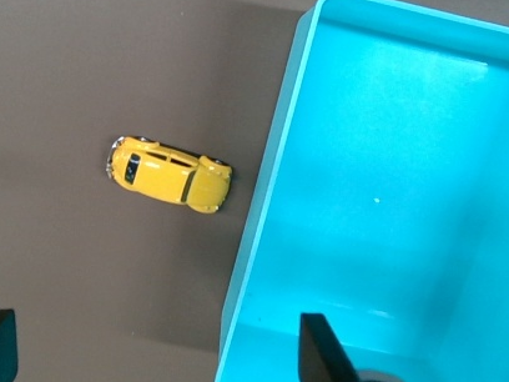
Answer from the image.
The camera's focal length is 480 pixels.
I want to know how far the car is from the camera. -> 40.7 cm.
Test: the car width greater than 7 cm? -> No.
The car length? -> 10.8 cm.
